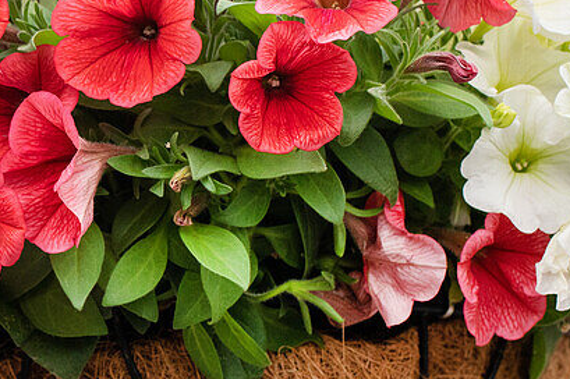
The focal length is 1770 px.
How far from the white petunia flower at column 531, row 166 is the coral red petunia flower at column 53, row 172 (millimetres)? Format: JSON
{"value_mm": 211}
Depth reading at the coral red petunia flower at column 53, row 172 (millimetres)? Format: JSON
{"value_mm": 717}
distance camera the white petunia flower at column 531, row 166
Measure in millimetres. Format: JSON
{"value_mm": 763}
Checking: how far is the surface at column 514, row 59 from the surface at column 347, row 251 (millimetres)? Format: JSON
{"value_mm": 120}
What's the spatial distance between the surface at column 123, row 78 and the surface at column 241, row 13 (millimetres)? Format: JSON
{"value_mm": 65}
